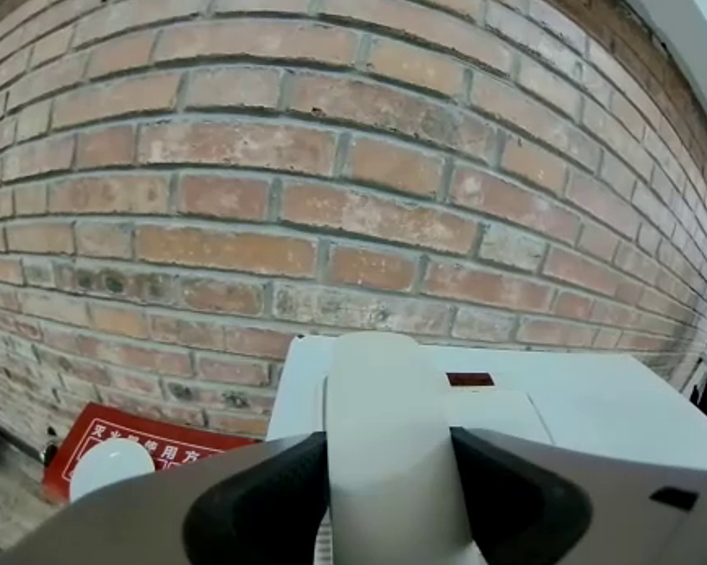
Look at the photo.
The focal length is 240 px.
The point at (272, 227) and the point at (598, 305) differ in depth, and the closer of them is the point at (272, 227).
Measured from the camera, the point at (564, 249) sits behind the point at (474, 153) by 43 mm.
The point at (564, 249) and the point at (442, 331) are 231 mm apart.
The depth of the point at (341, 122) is 238 mm.
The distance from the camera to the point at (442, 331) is 326 mm.
